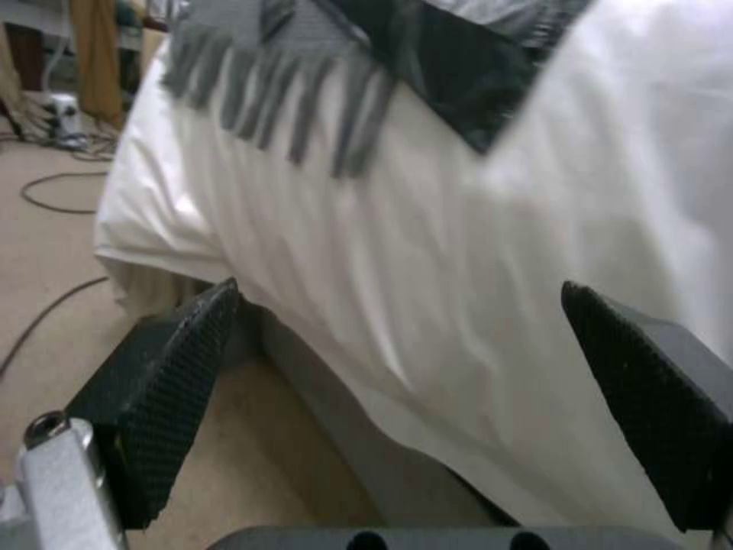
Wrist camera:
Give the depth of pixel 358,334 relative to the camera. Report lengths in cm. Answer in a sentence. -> From where the picture was taken, pixel 358,334 is about 32.0 cm away.
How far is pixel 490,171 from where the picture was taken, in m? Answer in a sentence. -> The z-distance from the camera to pixel 490,171 is 0.249 m.
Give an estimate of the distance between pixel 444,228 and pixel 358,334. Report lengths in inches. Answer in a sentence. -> distance from pixel 444,228 to pixel 358,334 is roughly 4.1 in
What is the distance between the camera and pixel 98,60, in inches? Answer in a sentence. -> Looking through the camera, pixel 98,60 is about 65.4 in away.
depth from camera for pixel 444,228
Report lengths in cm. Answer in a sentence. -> The distance between the lens and pixel 444,228 is 26.8 cm.
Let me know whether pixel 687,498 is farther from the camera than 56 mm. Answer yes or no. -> yes
